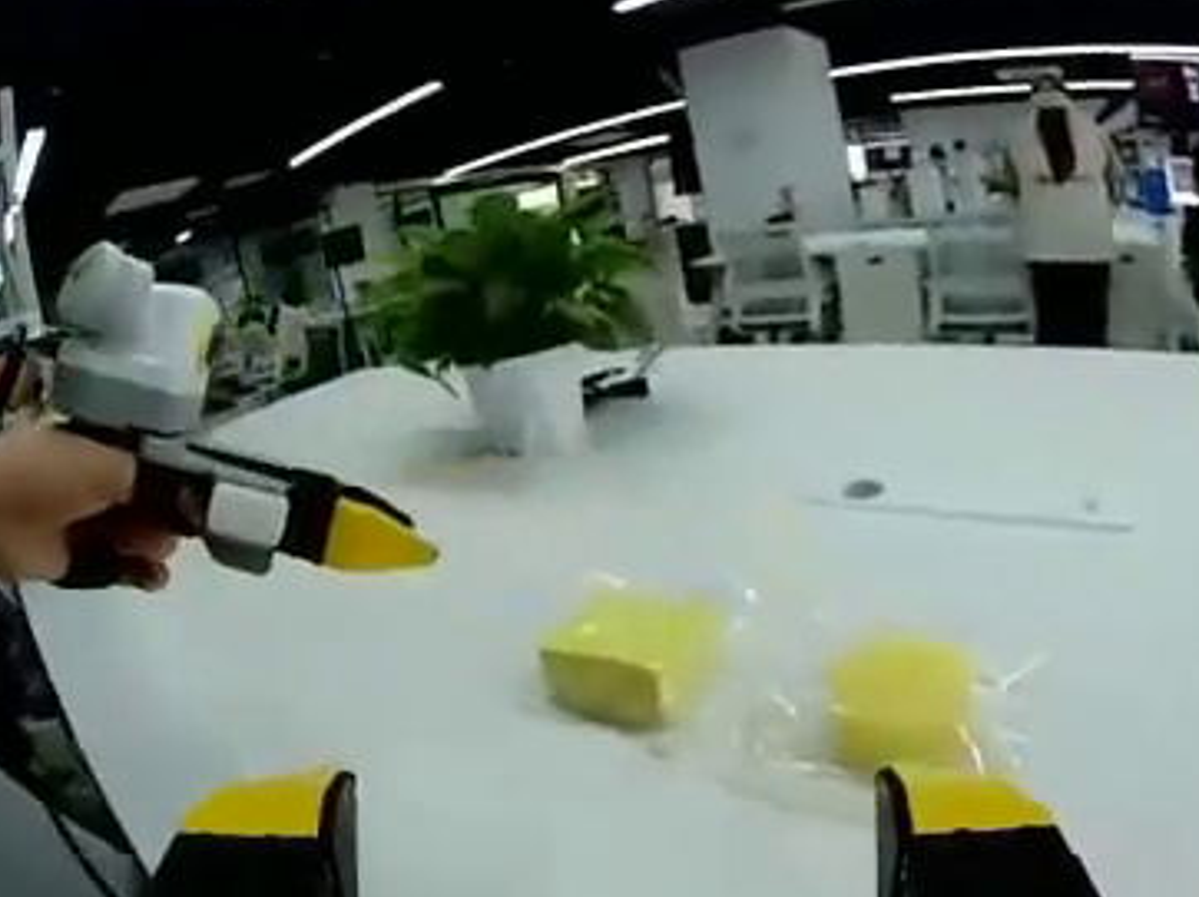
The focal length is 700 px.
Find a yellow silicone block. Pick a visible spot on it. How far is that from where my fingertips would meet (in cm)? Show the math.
Where the fingertips would meet: pixel (672, 757), depth ≈ 12.8 cm
Yellow silicone block: pixel (634, 657), depth ≈ 38.2 cm
Ahead = object depth - fingertip depth = 38.2 - 12.8 = 25.4 cm
Right of the fingertips ≈ 0.0 cm
Down from the fingertips ≈ 4.8 cm
Distance = sqrt(ahead^2 + right^2 + down^2) = sqrt(25.4^2 + 0.0^2 + 4.8^2) = 25.8 cm
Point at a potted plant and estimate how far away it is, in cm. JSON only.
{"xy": [495, 299], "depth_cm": 77.8}
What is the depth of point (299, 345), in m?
5.61
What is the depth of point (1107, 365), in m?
0.82
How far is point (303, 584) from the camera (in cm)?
65.2
